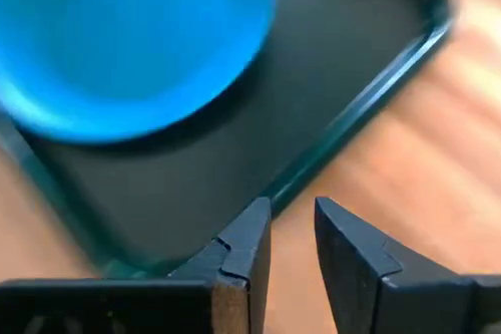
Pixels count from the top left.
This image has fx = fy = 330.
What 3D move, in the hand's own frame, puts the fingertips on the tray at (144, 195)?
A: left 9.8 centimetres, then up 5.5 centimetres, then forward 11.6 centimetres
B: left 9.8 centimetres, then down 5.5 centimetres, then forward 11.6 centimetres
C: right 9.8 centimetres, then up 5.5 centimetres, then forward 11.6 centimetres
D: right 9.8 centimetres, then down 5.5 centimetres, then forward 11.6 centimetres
B
